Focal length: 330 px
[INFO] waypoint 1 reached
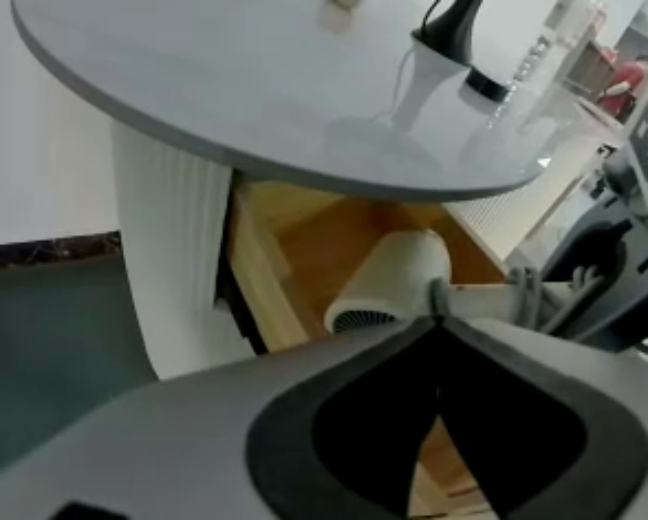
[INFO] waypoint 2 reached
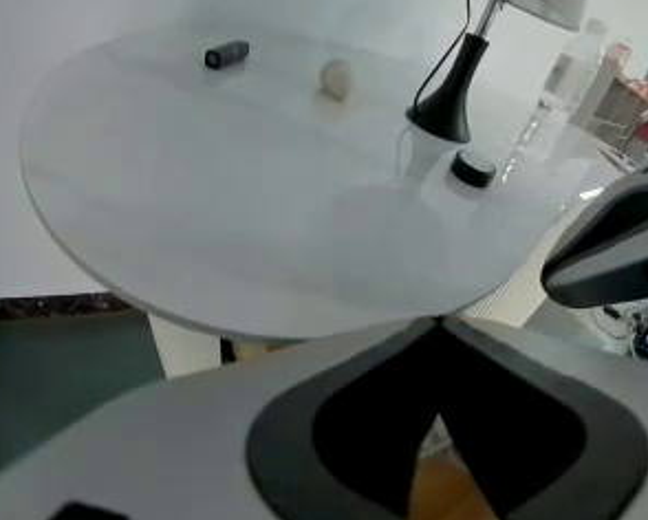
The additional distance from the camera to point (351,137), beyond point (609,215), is 16.8 centimetres.
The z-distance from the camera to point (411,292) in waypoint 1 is 21.0 centimetres.
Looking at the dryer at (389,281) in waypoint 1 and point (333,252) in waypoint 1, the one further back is point (333,252) in waypoint 1.
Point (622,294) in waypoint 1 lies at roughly 13.4 centimetres from the camera.
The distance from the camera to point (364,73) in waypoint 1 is 20.7 centimetres.
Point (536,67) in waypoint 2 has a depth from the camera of 85.7 centimetres.
